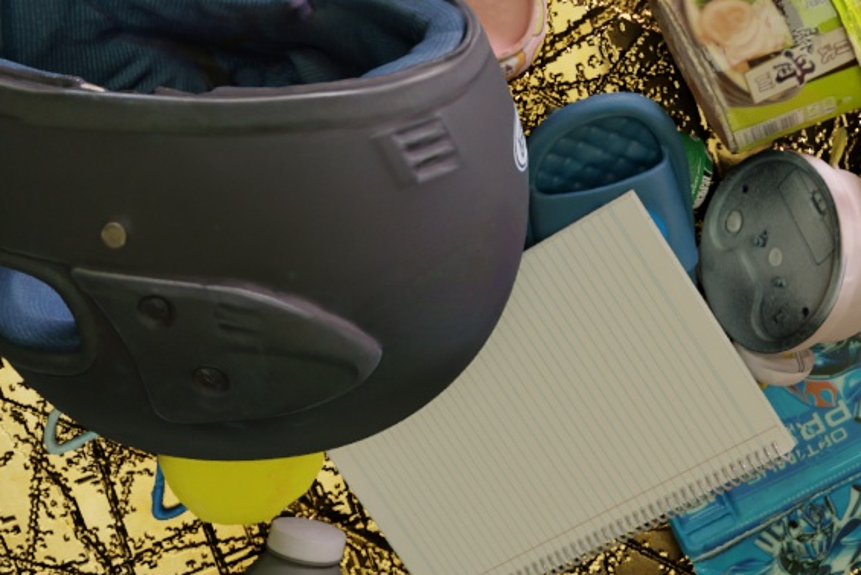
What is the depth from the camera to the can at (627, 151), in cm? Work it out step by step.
Opposite edges: (528, 149), (707, 154)
Physical span across the line of sight ≈ 10.8 cm
Apparent span = √((707 - 528)² + (154 - 149)²) = 179 px
Focal length ≈ 1400 px
Depth = focal length · physical span / apparent span = 1400 · 10.8 / 179 = 84.5 cm
